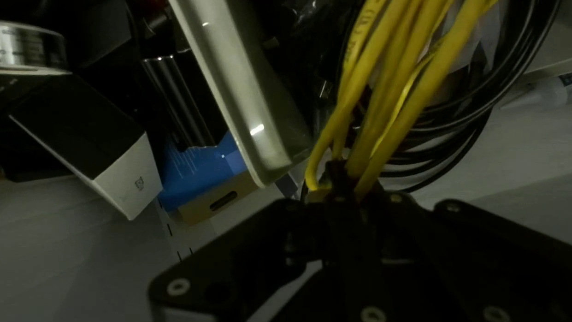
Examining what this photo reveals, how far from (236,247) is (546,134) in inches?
14.43

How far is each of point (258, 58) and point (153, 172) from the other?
0.539 feet

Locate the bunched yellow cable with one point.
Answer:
(394,86)

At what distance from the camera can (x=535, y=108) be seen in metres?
0.33

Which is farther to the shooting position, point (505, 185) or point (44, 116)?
point (505, 185)

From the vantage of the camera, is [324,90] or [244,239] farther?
[324,90]

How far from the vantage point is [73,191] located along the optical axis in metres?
0.32

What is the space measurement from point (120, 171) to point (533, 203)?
15.35 inches

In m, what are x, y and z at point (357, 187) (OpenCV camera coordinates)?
(0.030, 0.011, 0.141)

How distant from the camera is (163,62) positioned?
0.675 feet

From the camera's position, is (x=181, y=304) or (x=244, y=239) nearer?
(x=181, y=304)

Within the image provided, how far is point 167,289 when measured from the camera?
81 mm

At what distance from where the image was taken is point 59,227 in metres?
0.30

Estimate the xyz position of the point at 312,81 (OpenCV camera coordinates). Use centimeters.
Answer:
(1.6, -4.8, 20.5)

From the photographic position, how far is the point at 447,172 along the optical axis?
367mm

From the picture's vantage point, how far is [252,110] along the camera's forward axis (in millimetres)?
142

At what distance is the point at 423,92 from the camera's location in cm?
11.1

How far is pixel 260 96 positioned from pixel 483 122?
0.28 m
